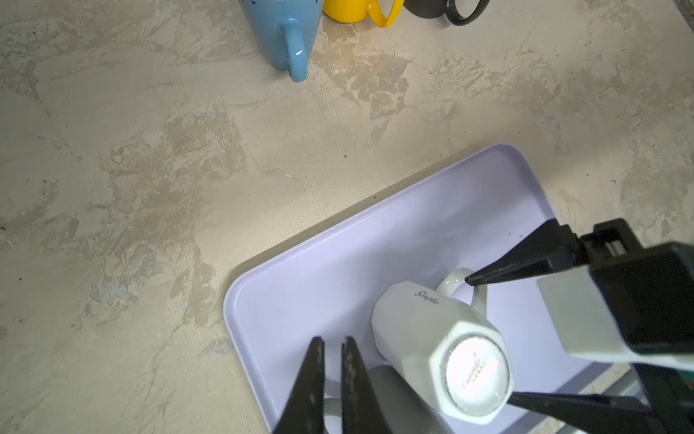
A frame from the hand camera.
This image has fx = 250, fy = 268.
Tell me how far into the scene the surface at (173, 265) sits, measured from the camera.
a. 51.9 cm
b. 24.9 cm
b.
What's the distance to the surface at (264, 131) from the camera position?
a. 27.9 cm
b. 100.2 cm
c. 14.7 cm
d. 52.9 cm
a.
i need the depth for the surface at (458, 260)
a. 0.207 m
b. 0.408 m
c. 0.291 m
c.
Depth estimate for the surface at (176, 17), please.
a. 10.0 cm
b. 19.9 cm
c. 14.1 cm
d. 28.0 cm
d.
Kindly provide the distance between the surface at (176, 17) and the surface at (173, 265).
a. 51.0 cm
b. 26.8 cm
b.
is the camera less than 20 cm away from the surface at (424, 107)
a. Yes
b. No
b.
